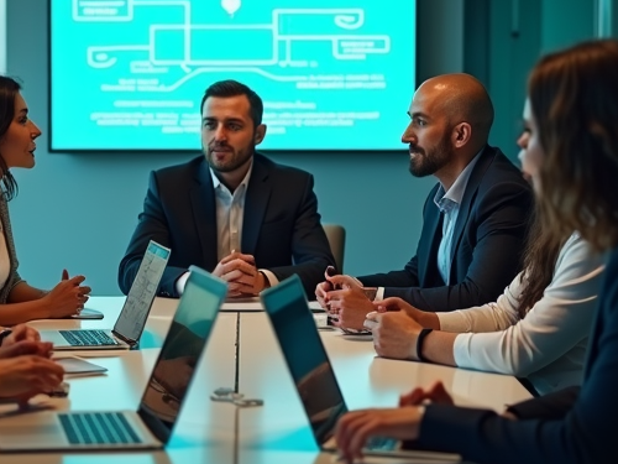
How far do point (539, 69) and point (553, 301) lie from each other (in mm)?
802

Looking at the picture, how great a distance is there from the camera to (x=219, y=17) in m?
7.37

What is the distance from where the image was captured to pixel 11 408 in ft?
8.51

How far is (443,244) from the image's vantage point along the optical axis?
424cm

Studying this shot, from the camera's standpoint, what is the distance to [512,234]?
12.8 feet

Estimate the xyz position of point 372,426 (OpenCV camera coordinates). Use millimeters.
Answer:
(103, 317, 2170)

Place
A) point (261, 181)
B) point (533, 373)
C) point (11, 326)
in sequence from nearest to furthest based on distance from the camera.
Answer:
point (533, 373)
point (11, 326)
point (261, 181)

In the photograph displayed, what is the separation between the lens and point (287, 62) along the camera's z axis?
24.3 ft

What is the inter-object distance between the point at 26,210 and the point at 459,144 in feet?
13.1

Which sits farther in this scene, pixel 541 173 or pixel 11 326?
pixel 11 326

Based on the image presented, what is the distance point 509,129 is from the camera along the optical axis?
8969 millimetres

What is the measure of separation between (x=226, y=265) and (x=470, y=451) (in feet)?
6.93

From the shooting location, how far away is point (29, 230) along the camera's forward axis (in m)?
7.53

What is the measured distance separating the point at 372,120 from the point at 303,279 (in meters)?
3.10

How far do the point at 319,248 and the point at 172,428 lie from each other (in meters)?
2.33

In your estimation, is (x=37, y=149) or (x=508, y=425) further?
(x=37, y=149)

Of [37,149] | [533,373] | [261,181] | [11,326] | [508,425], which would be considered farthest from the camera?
[37,149]

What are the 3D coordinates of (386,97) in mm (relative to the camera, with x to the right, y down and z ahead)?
(437, -764, 7442)

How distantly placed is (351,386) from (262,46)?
15.6ft

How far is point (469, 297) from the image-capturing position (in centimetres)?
382

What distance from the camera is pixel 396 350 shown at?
10.4 feet

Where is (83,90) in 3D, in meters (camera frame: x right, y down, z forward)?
(-1.28, -0.80, 7.34)

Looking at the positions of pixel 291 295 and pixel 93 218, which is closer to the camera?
pixel 291 295
